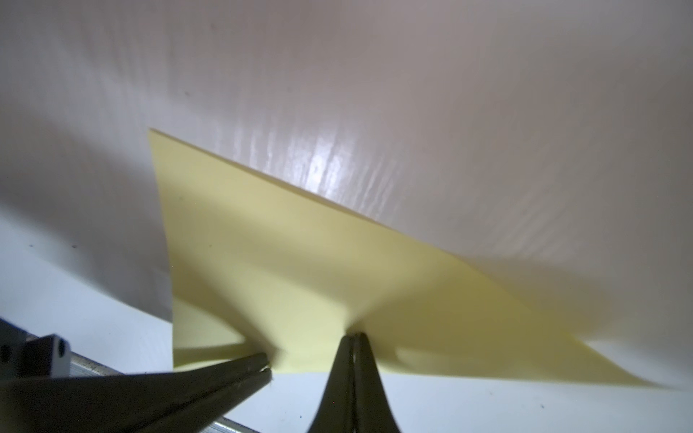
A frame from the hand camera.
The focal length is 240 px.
<question>How far sideways, vertically and forward or back is the yellow paper at (300, 269) from the tool tip in millimeters? Use signs: + is right and down and forward.</question>
<answer>-17, -36, 2</answer>
